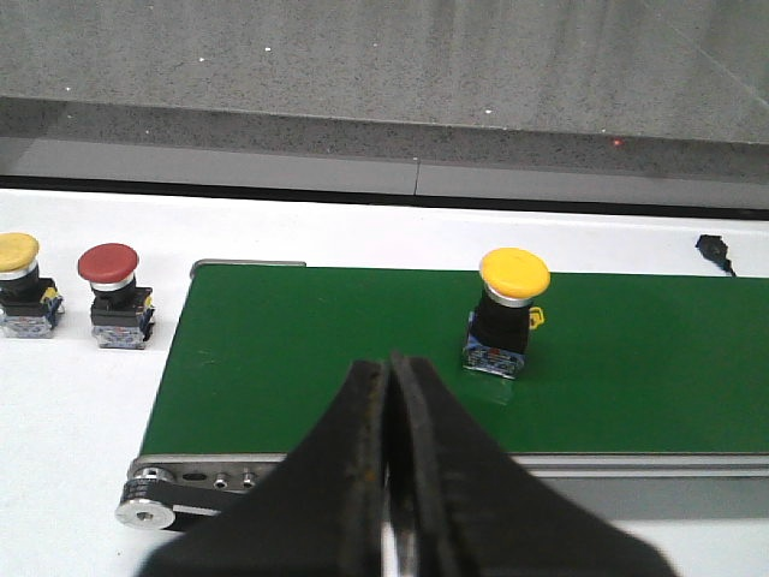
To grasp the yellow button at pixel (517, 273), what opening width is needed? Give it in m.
around 0.038 meters
